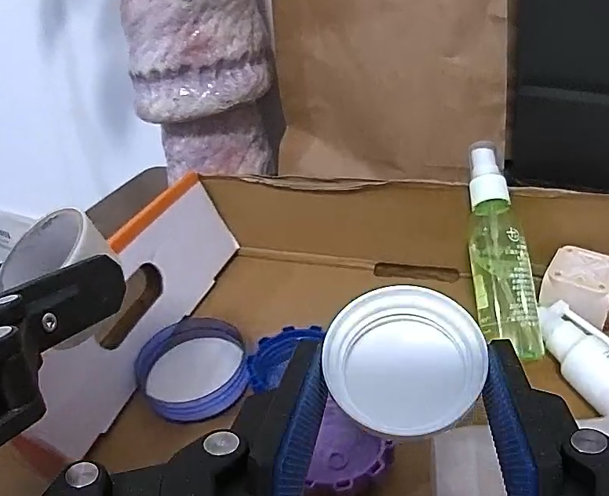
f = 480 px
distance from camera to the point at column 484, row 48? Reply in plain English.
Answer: The estimated depth of the point at column 484, row 48 from the camera is 29.3 centimetres.
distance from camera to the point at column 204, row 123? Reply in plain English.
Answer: The estimated depth of the point at column 204, row 123 from the camera is 40.0 centimetres.
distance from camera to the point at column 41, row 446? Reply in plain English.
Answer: The estimated depth of the point at column 41, row 446 from the camera is 15.5 centimetres.
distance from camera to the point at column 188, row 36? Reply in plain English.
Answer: The estimated depth of the point at column 188, row 36 from the camera is 34.5 centimetres.
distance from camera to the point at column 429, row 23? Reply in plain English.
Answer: The estimated depth of the point at column 429, row 23 from the camera is 30.2 centimetres.
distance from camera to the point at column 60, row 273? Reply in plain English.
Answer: The estimated depth of the point at column 60, row 273 from the camera is 12.7 centimetres.
